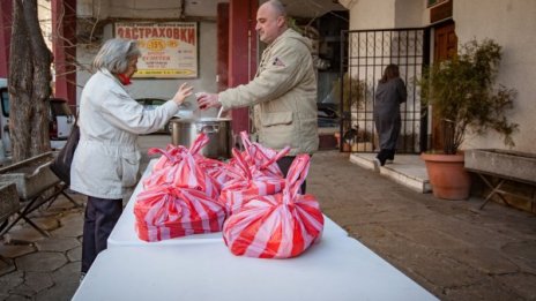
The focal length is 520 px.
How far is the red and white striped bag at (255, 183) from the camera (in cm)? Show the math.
Endpoints: (219, 198), (279, 170)
Physical size ≈ 22.1 cm
Apparent size = √((279 - 219)² + (198 - 170)²) = 66 px
Depth = focal length · physical size / apparent size = 520 · 22.1 / 66 = 174.1 cm
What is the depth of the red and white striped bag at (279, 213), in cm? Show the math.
Endpoints: (222, 236), (309, 161)
Physical size ≈ 31.1 cm
Apparent size = √((309 - 222)² + (236 - 161)²) = 115 px
Depth = focal length · physical size / apparent size = 520 · 31.1 / 115 = 140.6 cm
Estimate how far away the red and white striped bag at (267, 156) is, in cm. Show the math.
Endpoints: (239, 133), (287, 151)
Physical size ≈ 19.9 cm
Apparent size = √((287 - 239)² + (151 - 133)²) = 51 px
Depth = focal length · physical size / apparent size = 520 · 19.9 / 51 = 202.9 cm
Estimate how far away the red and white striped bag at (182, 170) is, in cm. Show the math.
Endpoints: (143, 184), (220, 185)
Physical size ≈ 27.2 cm
Apparent size = √((220 - 143)² + (185 - 184)²) = 77 px
Depth = focal length · physical size / apparent size = 520 · 27.2 / 77 = 183.7 cm
